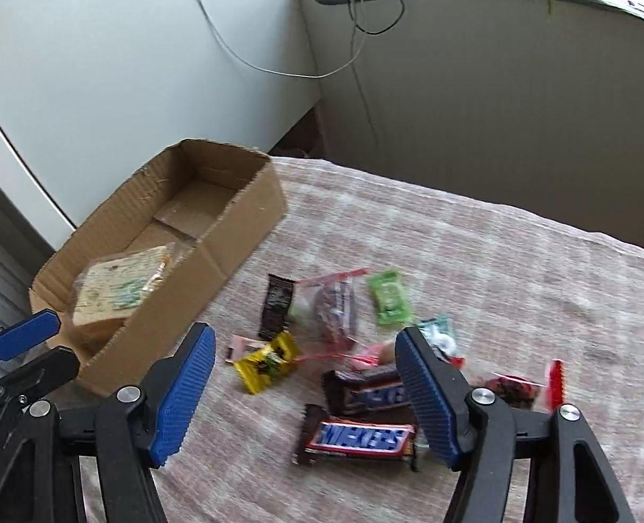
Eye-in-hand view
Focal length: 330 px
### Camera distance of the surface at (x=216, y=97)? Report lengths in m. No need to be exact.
0.47 m

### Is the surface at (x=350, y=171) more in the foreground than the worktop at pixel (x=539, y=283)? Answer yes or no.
no

